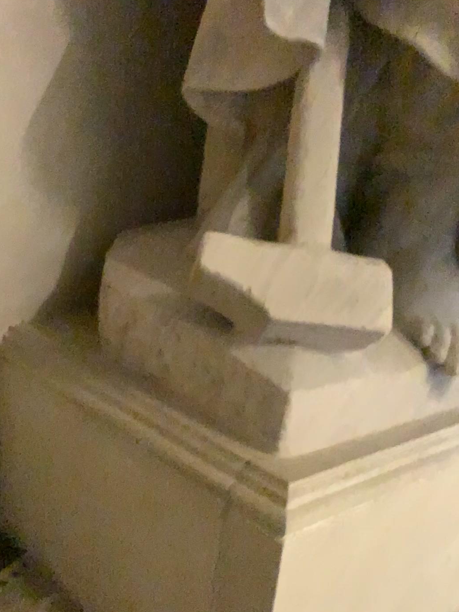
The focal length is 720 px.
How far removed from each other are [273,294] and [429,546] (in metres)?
0.70

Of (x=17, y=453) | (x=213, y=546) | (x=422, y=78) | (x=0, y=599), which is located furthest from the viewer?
(x=17, y=453)

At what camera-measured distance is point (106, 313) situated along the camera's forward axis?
1611 mm

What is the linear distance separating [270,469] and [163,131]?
49.3 inches

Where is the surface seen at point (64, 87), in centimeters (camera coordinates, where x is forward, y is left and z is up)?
(178, 41, 54)

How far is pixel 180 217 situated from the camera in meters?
2.20

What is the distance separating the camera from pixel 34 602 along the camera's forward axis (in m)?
1.54

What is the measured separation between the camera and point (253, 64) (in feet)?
4.88

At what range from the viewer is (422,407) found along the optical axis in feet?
4.96

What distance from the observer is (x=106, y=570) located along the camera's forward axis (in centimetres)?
147

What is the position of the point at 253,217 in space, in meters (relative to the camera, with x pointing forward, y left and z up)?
(1.62, -0.05, 0.20)

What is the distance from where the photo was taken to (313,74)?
1.39 meters

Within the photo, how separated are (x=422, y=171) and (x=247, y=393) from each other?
60cm

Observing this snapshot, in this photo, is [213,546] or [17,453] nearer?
[213,546]

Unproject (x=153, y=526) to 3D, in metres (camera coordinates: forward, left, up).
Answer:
(1.35, 0.14, -0.42)

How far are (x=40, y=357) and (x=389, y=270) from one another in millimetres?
815

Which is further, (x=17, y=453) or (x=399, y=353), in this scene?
(x=17, y=453)

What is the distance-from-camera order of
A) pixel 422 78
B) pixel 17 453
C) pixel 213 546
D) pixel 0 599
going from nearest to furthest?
pixel 213 546 → pixel 422 78 → pixel 0 599 → pixel 17 453

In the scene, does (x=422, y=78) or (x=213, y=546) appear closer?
(x=213, y=546)

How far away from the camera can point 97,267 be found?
2.03m

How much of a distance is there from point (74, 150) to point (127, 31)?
0.36 meters

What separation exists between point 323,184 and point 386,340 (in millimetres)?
328

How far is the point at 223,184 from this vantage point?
1.71 metres
